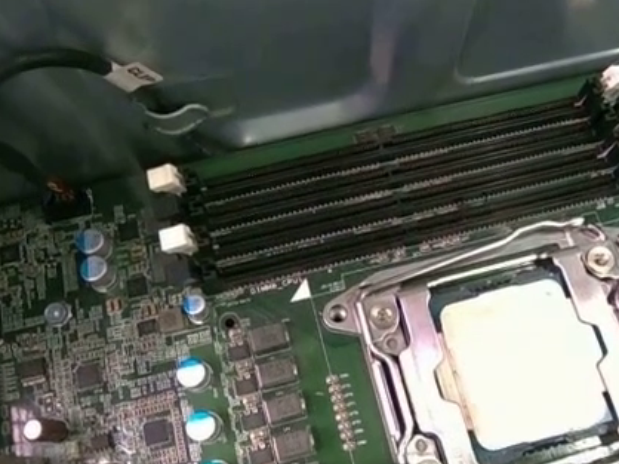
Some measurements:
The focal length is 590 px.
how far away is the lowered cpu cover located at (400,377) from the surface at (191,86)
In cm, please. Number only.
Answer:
10.2
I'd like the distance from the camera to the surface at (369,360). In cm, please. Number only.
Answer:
16.9
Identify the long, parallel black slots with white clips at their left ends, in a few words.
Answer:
Memory (DIMM) slots
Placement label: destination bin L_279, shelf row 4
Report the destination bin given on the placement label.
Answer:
L_279
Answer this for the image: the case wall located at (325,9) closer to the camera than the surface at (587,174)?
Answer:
yes
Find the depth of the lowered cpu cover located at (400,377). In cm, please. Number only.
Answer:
16.4
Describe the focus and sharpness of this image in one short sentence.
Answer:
The image is somewhat soft and slightly blurry, with fine details hard to read.
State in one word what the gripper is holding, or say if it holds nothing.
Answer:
Nothing
